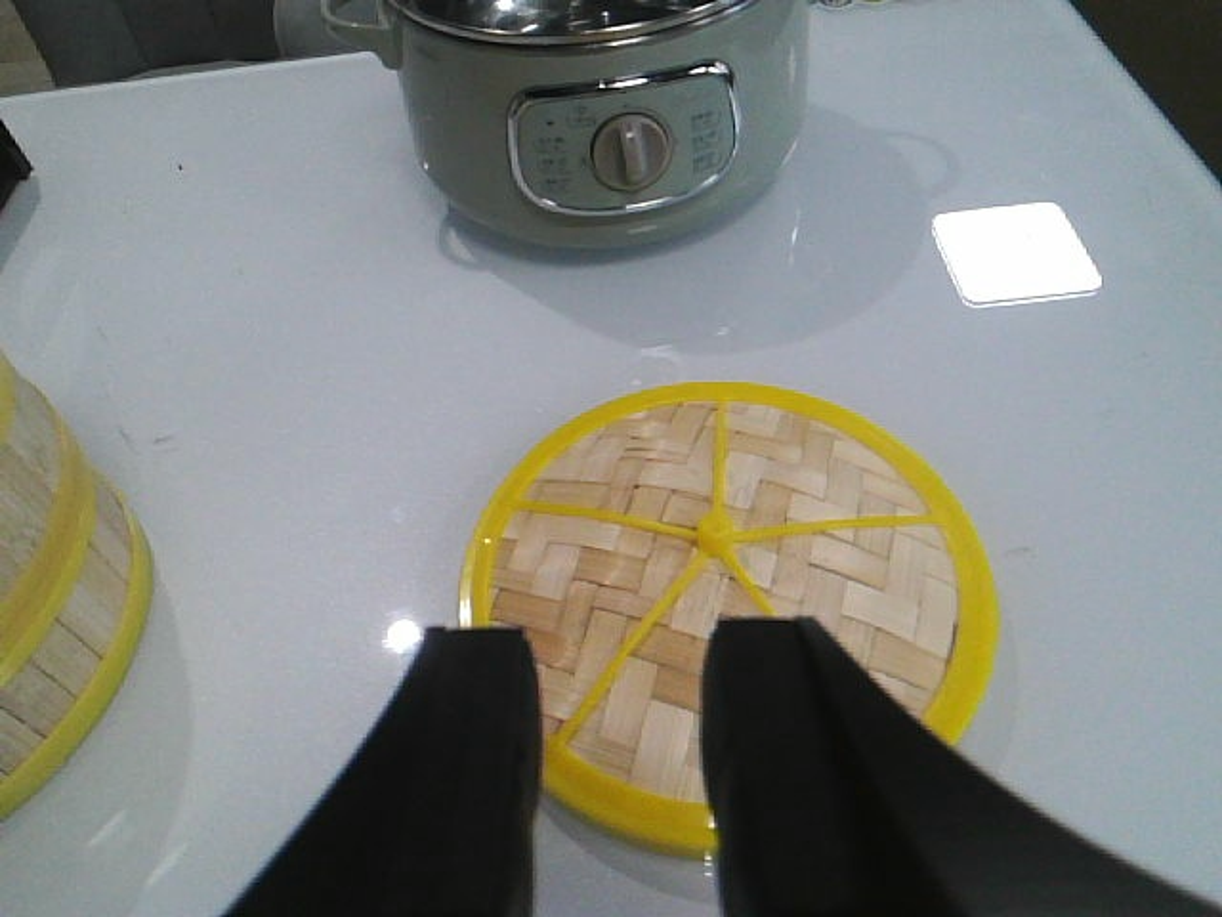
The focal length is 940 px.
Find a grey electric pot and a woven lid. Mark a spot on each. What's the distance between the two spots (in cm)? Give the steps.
Grey electric pot: at (579, 123), depth ≈ 47.1 cm
Woven lid: at (694, 505), depth ≈ 40.1 cm
Difference across the image ≈ 19.3 cm
Depth difference = 47.1 - 40.1 = 7.0 cm
Distance = sqrt(difference across the image^2 + depth difference^2) = sqrt(19.3^2 + 7.0^2) = 20.5 cm
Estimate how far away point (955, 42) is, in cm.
68.1
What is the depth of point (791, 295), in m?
0.529
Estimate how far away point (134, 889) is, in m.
0.353
